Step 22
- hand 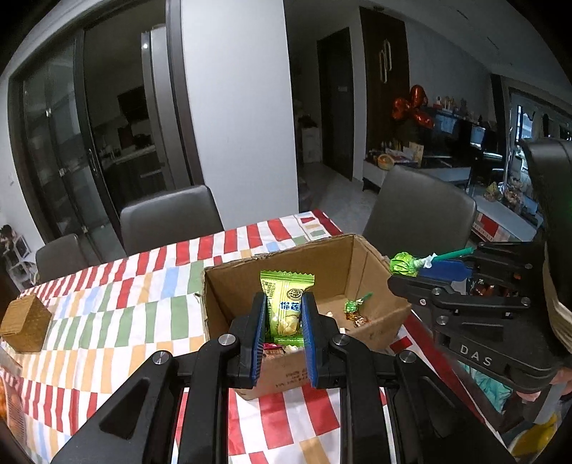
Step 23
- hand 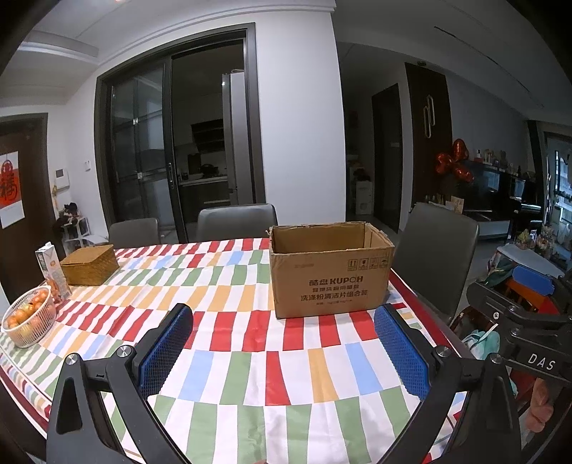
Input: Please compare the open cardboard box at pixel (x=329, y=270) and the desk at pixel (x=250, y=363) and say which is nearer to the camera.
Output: The desk is the nearer one.
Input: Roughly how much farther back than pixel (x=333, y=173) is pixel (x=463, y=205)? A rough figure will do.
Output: Something like 469 millimetres.
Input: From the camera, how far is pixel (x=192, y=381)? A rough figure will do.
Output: 281 millimetres.
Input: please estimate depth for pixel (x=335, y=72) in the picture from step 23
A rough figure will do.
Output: About 1199 millimetres.
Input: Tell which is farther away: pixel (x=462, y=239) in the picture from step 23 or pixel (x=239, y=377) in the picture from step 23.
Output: Pixel (x=462, y=239) in the picture from step 23 sits farther back.
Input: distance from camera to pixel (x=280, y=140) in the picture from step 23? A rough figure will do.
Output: Around 1403 millimetres.
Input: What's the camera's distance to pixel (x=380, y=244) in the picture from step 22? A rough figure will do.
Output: I'd say 798 millimetres.
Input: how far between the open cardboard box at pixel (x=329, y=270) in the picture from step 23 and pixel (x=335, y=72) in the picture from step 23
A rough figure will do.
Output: Somewhere around 1545 millimetres.
